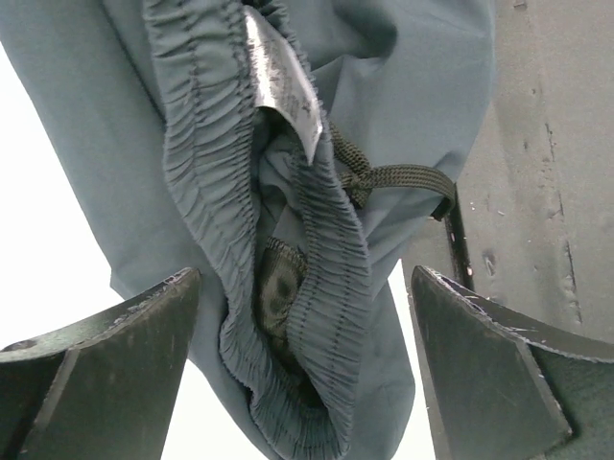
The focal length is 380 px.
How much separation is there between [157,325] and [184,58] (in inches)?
3.13

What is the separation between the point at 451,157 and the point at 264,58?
0.416 feet

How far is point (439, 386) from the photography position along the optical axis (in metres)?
0.12

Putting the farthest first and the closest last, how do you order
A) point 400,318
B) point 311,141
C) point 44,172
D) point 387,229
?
point 44,172 > point 400,318 > point 387,229 > point 311,141

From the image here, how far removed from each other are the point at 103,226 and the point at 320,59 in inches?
6.51

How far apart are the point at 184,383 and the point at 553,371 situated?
270 mm

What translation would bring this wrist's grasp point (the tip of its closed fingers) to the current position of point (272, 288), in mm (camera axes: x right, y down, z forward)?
(-17, 10, 37)

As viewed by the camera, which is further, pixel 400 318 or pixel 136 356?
pixel 400 318

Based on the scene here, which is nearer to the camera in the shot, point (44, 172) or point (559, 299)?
point (559, 299)

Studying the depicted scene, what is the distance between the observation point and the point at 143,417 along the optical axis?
9.9 centimetres

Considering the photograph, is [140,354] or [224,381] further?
[224,381]

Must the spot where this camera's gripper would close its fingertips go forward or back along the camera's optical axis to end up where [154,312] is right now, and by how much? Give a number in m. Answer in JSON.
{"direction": "back", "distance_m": 0.043}

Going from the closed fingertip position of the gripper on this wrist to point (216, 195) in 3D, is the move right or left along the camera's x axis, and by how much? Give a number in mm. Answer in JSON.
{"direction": "left", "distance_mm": 34}

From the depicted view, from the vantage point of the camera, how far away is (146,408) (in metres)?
0.10

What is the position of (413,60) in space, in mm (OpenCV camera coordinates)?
(54, -89, 192)

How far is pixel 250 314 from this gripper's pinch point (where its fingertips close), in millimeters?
45

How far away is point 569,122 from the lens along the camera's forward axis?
229 mm

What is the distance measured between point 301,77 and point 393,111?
0.08m

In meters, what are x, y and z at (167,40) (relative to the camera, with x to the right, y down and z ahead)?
(-0.042, -0.056, 0.109)

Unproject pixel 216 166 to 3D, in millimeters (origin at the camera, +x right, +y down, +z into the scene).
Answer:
(-35, -25, 138)

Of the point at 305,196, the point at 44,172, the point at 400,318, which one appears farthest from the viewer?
the point at 44,172

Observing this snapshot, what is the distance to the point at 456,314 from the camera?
0.10 meters

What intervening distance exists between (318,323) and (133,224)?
9.2 cm

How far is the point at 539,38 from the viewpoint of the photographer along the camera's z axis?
0.756ft

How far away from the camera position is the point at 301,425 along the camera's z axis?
0.20 m

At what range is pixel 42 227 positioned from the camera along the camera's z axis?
295mm

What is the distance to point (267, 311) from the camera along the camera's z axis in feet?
0.61
